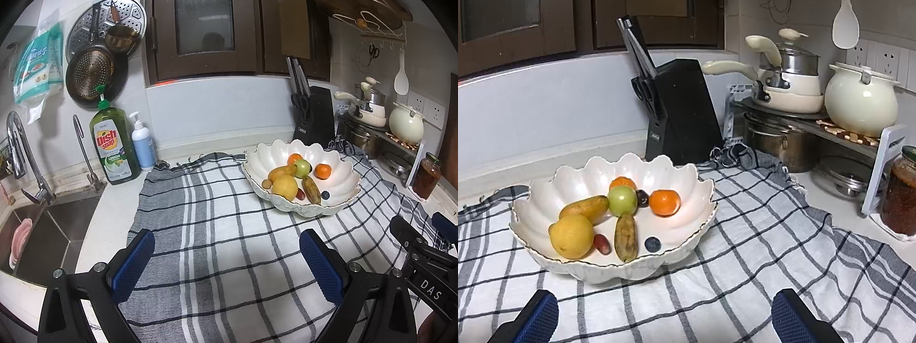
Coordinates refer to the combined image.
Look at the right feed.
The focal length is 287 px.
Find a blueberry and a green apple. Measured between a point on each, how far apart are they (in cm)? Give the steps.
Blueberry: at (652, 245), depth ≈ 36.9 cm
Green apple: at (622, 199), depth ≈ 41.8 cm
Gap across the image ≈ 7.6 cm
Depth gap = 41.8 - 36.9 = 4.9 cm
Straight-line distance = √(gap across the image² + depth gap²) = √(7.6² + 4.9²) = 9.0 cm
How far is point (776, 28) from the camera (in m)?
0.59
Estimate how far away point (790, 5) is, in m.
0.51
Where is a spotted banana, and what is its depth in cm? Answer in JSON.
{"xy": [626, 237], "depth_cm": 36.0}
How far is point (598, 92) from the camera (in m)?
0.58
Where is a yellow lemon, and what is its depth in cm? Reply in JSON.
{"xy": [571, 237], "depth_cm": 33.5}
